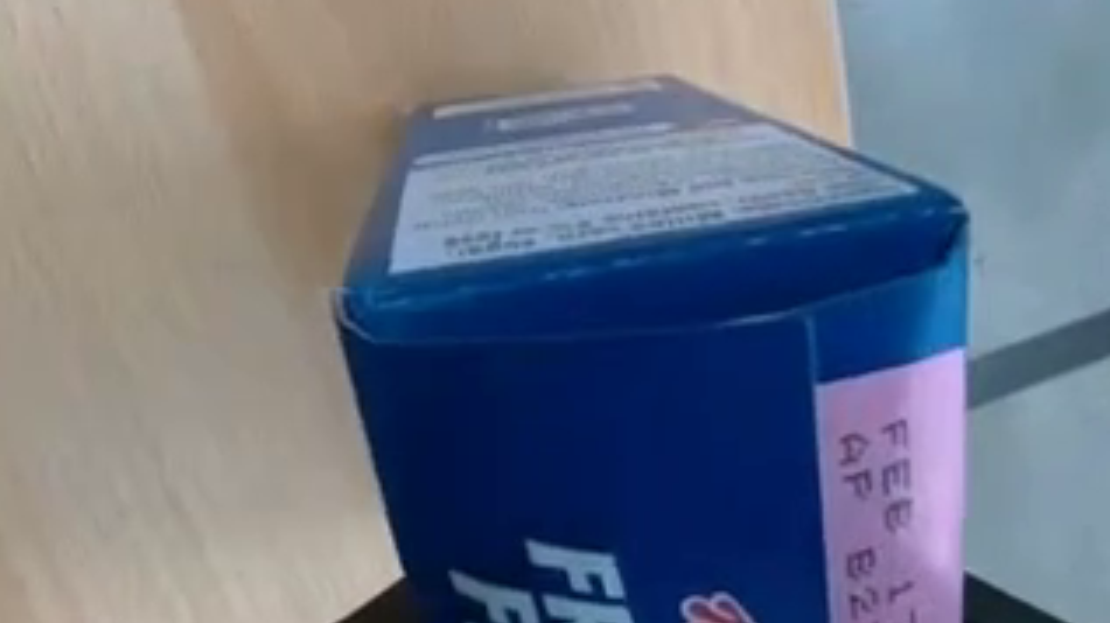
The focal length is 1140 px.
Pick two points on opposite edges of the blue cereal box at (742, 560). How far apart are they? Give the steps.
Physical size ≈ 3.9 cm
Endpoints: (404, 560), (957, 560)
Apparent size = 957 - 404 = 553 px
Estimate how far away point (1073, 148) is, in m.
1.458
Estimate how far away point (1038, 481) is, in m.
1.642
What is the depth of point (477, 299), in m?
0.071
